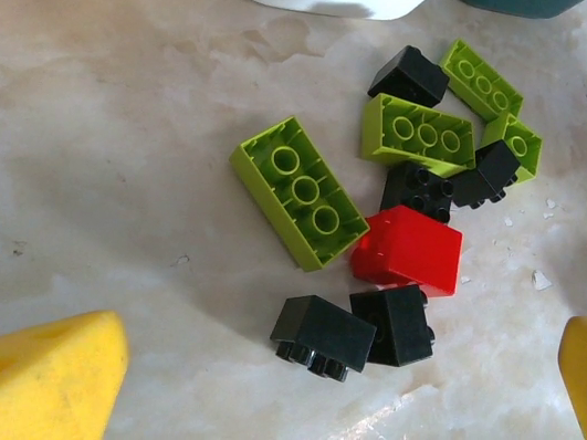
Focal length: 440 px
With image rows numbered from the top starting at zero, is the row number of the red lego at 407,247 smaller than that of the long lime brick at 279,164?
No.
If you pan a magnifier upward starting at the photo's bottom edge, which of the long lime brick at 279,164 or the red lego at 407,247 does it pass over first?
The red lego.
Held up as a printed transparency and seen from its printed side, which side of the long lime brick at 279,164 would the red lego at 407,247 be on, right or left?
Right.
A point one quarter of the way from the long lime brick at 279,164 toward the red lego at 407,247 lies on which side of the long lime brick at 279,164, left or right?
Right.
